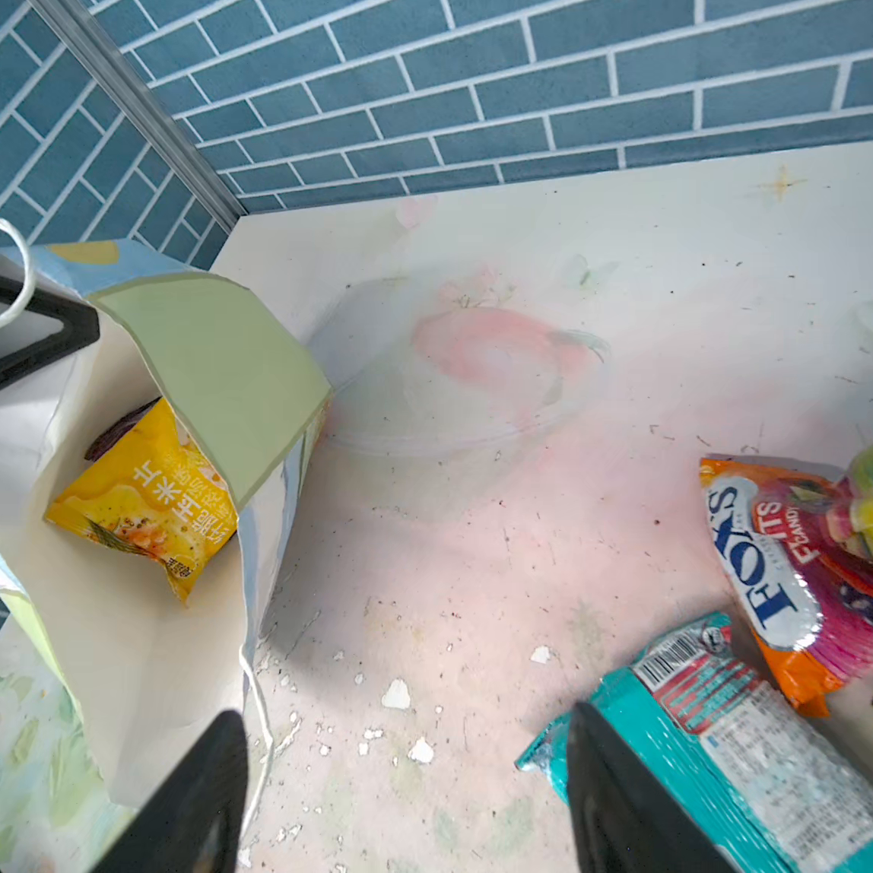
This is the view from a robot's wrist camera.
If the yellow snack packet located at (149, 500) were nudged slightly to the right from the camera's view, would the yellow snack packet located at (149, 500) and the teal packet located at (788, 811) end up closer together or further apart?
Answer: Closer together.
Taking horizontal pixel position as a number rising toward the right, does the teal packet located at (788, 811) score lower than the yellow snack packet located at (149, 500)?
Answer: No.
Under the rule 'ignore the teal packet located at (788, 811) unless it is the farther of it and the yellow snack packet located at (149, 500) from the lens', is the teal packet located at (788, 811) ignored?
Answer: Yes.
